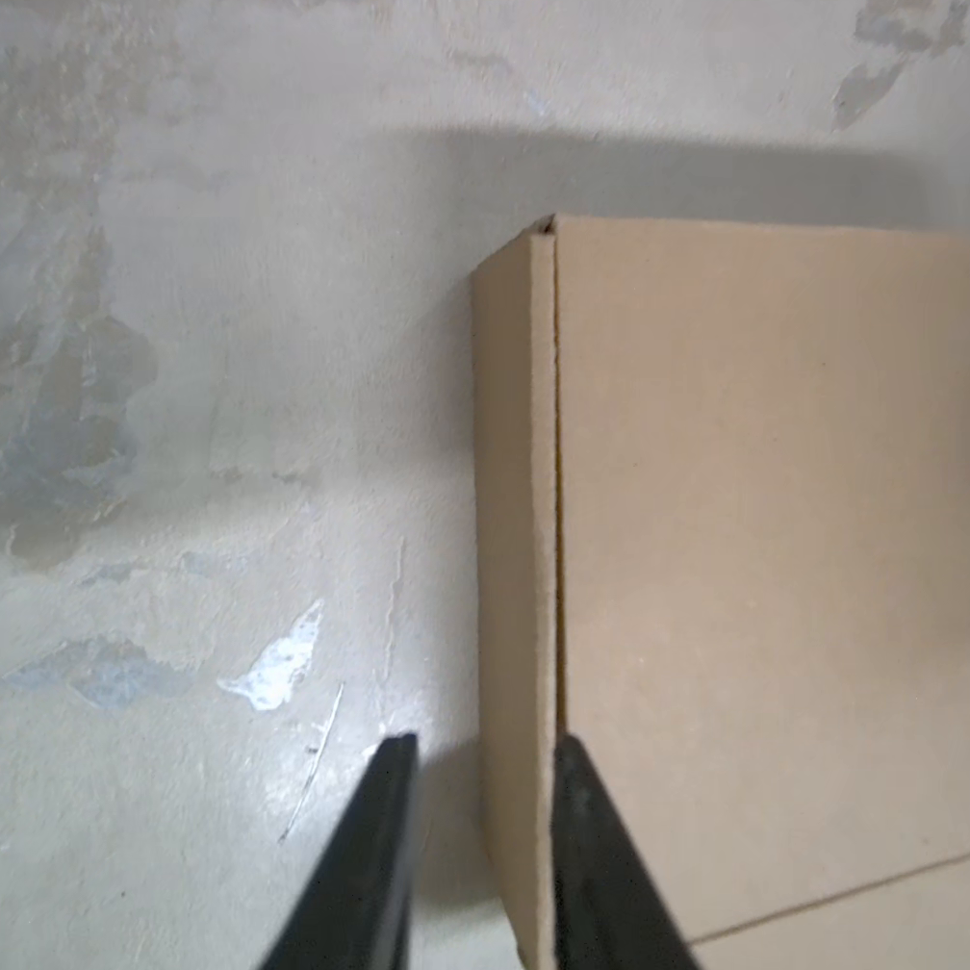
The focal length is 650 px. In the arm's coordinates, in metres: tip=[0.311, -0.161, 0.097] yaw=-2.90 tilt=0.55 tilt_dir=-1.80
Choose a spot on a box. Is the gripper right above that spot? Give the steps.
Box: at (770, 414)
Where the gripper would land: (388, 610)
Error right in the image ≈ 0.081 m
Error up in the image ≈ 0.050 m
Image right, in the arm's axes = (cos(yaw), sin(yaw)) = (cos(-2.90), sin(-2.90)) = (-0.971, -0.239)
Image up, in the arm's axes = (-sin(yaw), cos(yaw)) = (0.239, -0.971)
Move = error right * image right + error up * image up = 0.081 * (-0.971, -0.239) + 0.050 * (0.239, -0.971) = (-0.067, -0.068) m
New position = tip + move = (0.311, -0.161) + (-0.067, -0.068) = (0.244, -0.229) m
Length of the move = sqrt((-0.067)^2 + (-0.068)^2) = 0.095 m
Lined up (within 0.02 m)? 0.095 >= 0.02, so no
